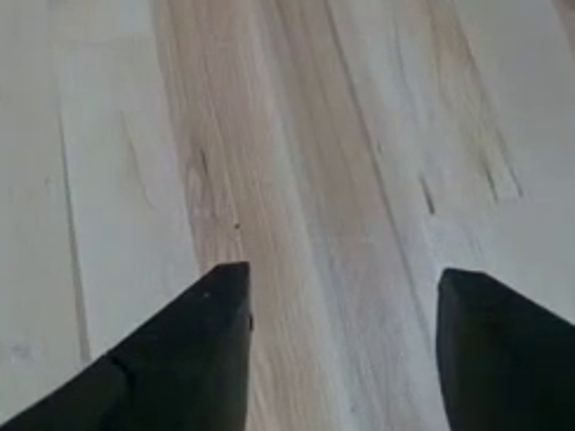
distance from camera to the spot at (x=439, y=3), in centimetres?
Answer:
~33.5 centimetres
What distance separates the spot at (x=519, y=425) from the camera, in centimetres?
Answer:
~8.0 centimetres
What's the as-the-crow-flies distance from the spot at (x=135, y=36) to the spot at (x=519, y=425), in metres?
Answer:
~0.277 metres
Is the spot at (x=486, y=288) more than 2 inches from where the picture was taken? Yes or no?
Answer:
yes
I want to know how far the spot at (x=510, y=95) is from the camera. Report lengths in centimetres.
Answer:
~32.2 centimetres
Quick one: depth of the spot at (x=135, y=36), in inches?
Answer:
~12.7 inches
